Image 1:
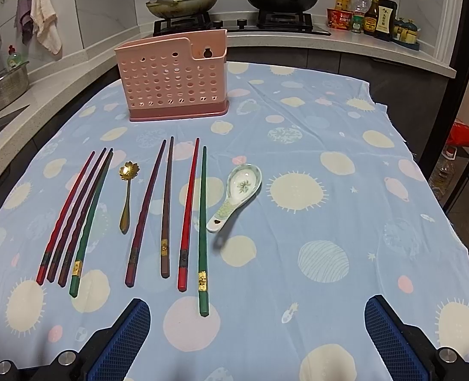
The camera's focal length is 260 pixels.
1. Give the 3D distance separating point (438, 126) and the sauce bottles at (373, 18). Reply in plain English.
The distance from point (438, 126) to the sauce bottles at (373, 18) is 24.1 in.
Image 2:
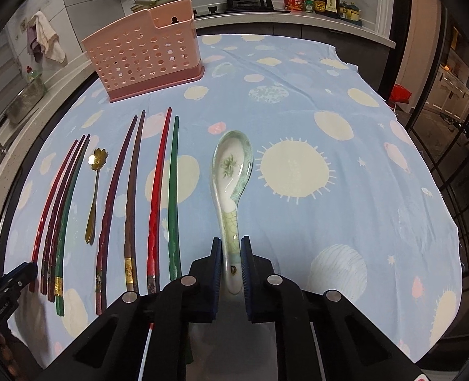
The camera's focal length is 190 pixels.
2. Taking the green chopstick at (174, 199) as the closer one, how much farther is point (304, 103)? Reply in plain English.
With the green chopstick at (174, 199) set to zero depth, point (304, 103) sits at 2.2 in.
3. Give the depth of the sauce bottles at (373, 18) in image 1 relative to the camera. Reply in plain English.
The camera sees the sauce bottles at (373, 18) in image 1 at a depth of 38.1 in.
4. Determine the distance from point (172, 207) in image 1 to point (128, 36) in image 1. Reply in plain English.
The distance separating point (172, 207) in image 1 and point (128, 36) in image 1 is roughly 50.1 in.
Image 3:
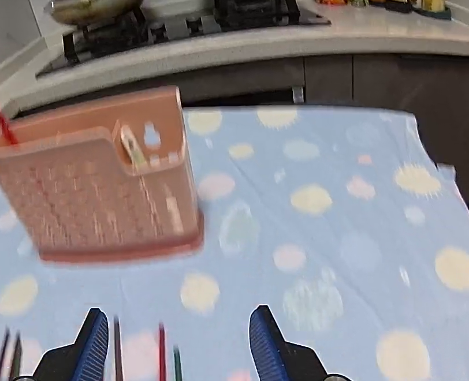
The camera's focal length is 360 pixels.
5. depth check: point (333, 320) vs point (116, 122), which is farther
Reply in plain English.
Out of point (333, 320) and point (116, 122), the one further from the camera is point (116, 122).
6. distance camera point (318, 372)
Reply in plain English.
From the viewpoint of this photo, point (318, 372) is 3.2 in away.
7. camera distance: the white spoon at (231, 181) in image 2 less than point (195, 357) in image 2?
no
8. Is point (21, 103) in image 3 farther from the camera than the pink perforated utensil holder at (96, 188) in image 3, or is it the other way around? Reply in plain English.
Depth comparison of point (21, 103) in image 3 and the pink perforated utensil holder at (96, 188) in image 3: the farther is point (21, 103) in image 3.
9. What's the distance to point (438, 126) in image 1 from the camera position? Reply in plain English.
Looking through the camera, point (438, 126) in image 1 is about 37.2 in away.
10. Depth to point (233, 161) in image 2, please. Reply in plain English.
From the lens, point (233, 161) in image 2 is about 6.0 in away.
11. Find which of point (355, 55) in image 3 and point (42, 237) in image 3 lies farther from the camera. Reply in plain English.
Comparing point (42, 237) in image 3 and point (355, 55) in image 3, the more distant object is point (355, 55) in image 3.
